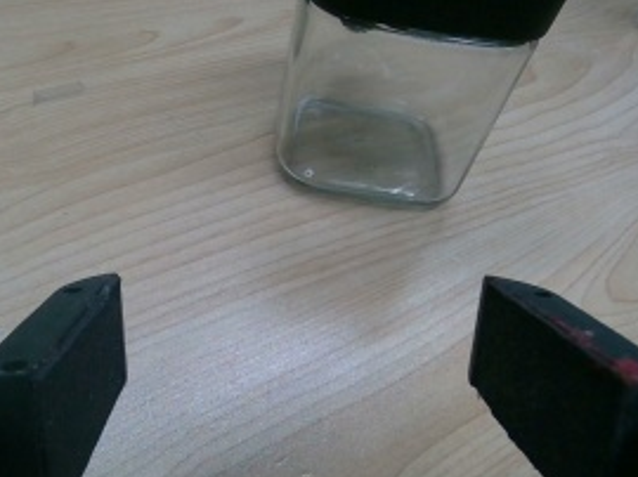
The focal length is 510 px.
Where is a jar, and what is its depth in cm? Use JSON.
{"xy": [405, 60], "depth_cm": 15.5}
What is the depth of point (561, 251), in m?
0.192
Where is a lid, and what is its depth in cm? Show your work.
Location: (499, 17)
Endpoints: (343, 18), (554, 18)
Size in the image = 554 - 343 = 211 px
Actual size: about 5.9 cm
Depth = focal length * actual size / size in the image = 510 * 5.9 / 211 = 14.3 cm
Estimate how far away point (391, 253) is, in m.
0.182
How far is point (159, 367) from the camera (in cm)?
14.4
